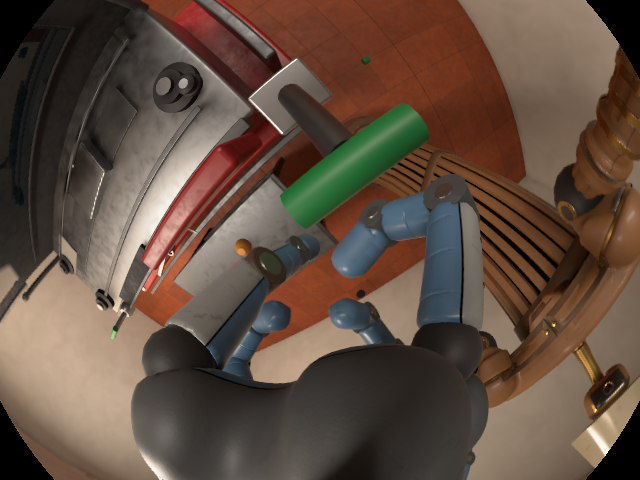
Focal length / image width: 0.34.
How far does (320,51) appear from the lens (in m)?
1.315

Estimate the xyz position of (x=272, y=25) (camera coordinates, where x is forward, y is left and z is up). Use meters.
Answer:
(1.133, 0.397, 1.794)

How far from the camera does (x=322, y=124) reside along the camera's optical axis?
24.2 cm

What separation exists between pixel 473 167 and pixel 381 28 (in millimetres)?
1669

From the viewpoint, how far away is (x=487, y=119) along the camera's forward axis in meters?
1.635

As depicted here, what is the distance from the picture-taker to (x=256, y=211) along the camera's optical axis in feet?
3.940

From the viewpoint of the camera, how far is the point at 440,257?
6.2 centimetres

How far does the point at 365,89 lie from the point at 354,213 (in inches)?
48.22

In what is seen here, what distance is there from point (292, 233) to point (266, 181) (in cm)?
35.6

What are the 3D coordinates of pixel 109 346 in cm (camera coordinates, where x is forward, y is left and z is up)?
(195.1, 336.6, -170.3)

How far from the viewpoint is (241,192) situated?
195.8 centimetres

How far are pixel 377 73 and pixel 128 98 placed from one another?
1821 millimetres

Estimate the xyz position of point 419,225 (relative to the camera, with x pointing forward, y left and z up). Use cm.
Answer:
(8.9, -4.4, 0.6)

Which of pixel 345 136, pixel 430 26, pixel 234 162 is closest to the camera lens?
pixel 345 136

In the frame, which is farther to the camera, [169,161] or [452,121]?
[452,121]

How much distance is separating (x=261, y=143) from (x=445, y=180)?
60.8 centimetres

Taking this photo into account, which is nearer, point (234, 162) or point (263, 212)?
point (234, 162)

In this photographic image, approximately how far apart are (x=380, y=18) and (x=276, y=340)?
4480 millimetres

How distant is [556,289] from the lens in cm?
25.1

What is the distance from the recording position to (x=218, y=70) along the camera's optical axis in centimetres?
49.8

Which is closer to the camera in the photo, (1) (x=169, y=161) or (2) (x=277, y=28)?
(1) (x=169, y=161)

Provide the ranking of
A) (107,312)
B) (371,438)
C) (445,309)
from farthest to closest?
(107,312), (445,309), (371,438)

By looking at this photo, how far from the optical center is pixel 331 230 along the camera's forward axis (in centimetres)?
227.3
